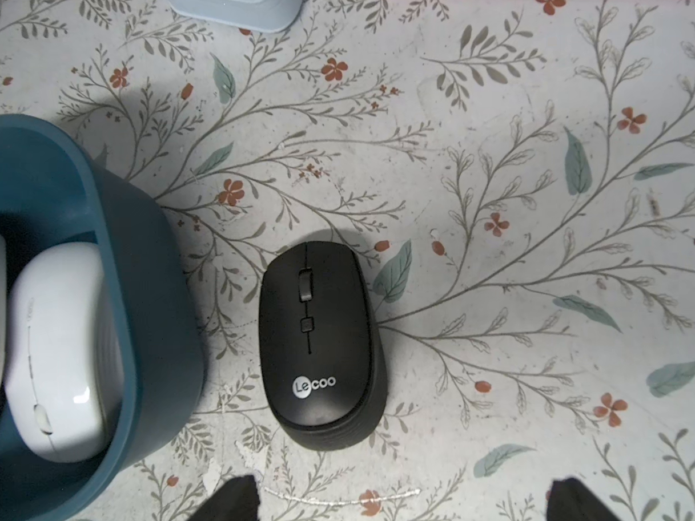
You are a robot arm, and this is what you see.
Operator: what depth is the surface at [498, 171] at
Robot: Close to 202 mm.
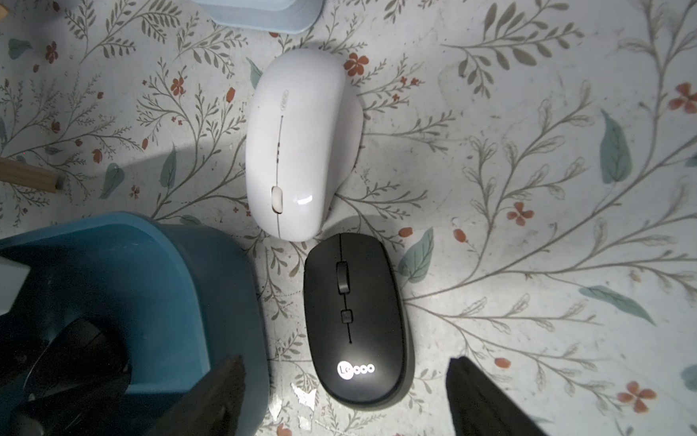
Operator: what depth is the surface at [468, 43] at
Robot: Close to 154 mm.
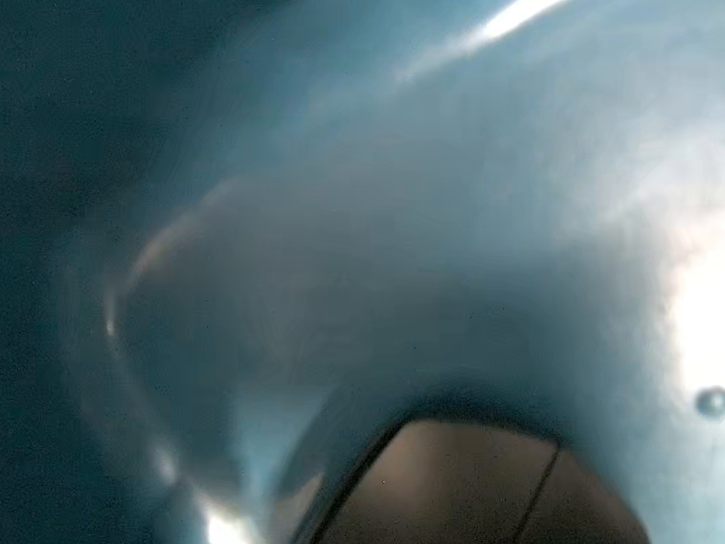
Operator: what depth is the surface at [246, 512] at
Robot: Close to 106 mm.
